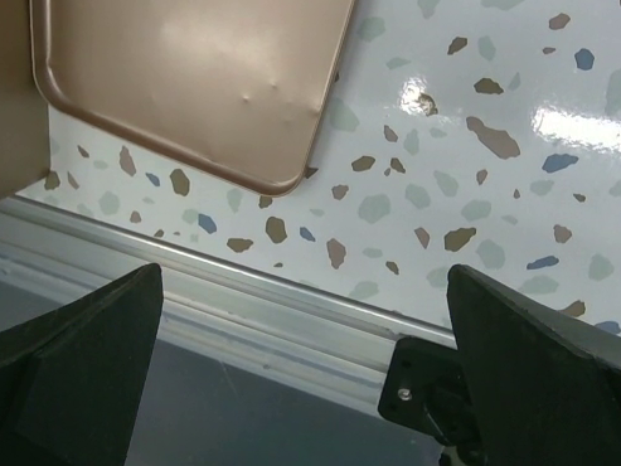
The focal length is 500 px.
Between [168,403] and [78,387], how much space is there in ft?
1.179

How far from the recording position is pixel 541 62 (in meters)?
0.224

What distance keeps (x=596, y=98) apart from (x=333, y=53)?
126 mm

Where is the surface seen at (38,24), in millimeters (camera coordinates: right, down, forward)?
(-164, -125, 290)

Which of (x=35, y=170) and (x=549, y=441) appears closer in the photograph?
(x=549, y=441)

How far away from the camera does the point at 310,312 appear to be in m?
0.335

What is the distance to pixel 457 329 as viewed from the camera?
139 millimetres

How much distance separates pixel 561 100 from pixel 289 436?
30.9 centimetres

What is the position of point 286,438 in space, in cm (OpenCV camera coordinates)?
(-1.9, 16.3, 39.7)

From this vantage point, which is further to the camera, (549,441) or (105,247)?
(105,247)

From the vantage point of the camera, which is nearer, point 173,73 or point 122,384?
point 122,384

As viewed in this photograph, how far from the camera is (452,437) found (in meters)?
0.334

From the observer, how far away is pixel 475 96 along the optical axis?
0.788 ft

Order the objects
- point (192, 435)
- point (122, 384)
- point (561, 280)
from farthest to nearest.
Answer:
point (192, 435) → point (561, 280) → point (122, 384)

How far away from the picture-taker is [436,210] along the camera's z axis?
275 millimetres

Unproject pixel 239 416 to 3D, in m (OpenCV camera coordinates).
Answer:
(-0.057, 0.148, 0.404)

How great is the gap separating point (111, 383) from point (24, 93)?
0.263m

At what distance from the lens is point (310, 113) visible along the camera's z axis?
0.269m

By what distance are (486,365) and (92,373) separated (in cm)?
8.8

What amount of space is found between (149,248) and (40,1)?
0.170 meters

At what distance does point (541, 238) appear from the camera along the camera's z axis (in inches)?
10.34

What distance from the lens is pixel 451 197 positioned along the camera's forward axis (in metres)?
0.268

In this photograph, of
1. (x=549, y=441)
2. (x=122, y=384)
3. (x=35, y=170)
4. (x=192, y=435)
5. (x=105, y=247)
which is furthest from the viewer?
(x=192, y=435)
